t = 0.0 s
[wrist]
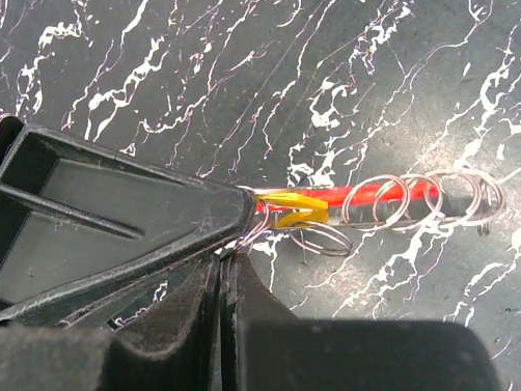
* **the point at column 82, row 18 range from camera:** 45.2 cm
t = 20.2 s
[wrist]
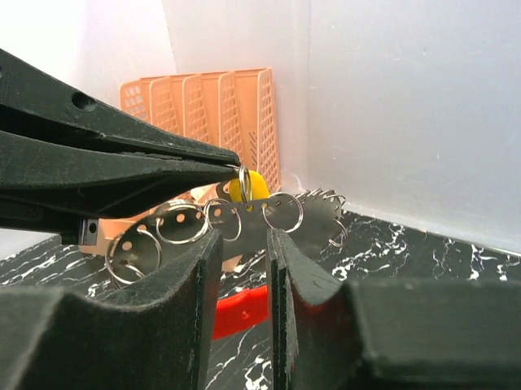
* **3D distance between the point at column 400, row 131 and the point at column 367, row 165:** 9.0 cm
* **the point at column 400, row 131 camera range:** 55.6 cm
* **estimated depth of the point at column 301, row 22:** 59.6 cm
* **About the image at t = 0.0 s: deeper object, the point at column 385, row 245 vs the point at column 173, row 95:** the point at column 173, row 95
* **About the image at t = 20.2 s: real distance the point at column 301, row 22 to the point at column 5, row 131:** 58.6 cm
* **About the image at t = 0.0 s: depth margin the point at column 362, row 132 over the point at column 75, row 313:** 22.6 cm
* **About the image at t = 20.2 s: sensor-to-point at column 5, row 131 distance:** 12.7 cm
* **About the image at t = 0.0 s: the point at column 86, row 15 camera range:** 45.0 cm
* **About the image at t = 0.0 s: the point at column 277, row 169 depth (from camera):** 37.9 cm
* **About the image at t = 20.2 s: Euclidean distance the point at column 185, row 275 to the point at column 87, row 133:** 9.1 cm
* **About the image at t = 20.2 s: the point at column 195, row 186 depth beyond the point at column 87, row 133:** 4.2 cm
